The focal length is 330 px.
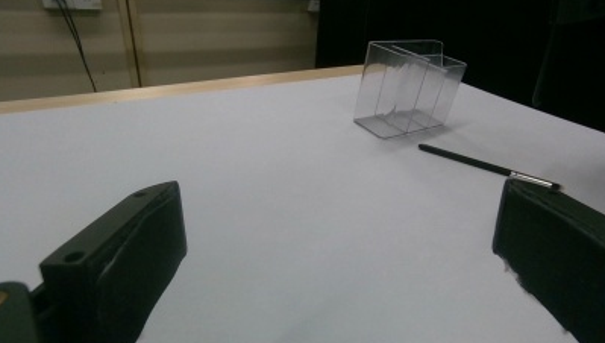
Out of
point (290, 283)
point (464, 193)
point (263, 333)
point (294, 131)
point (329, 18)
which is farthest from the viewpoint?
point (329, 18)

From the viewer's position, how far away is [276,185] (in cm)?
29.4

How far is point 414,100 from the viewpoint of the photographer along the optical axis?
0.388 meters

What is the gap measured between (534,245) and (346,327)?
5.38 inches

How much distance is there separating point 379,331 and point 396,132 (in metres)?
0.265

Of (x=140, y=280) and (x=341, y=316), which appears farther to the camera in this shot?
(x=341, y=316)

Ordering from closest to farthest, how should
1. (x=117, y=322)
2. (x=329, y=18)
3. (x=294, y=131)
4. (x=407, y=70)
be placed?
(x=117, y=322) < (x=407, y=70) < (x=294, y=131) < (x=329, y=18)

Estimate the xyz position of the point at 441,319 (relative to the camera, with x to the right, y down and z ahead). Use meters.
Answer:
(0.085, 0.090, 0.198)

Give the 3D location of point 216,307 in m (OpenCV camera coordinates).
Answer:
(-0.049, 0.078, 0.188)

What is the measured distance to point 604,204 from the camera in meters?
0.333

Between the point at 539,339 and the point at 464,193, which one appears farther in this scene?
the point at 464,193

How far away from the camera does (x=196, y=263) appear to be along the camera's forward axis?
0.696 ft

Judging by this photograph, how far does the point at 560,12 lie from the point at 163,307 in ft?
1.109

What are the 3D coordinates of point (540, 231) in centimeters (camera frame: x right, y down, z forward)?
(5.4, 1.4, 7.3)

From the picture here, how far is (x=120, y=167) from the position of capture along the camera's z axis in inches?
11.32

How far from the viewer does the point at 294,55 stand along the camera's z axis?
182.7 centimetres

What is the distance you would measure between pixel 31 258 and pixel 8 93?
1.327 m

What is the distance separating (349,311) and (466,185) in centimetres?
20.5

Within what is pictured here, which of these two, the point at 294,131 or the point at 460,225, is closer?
the point at 460,225

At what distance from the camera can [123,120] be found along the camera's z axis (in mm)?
358

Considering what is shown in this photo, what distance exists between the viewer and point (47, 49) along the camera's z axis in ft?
3.813

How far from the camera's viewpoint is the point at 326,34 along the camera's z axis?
54.78 inches

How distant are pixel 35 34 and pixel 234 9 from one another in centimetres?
75.4
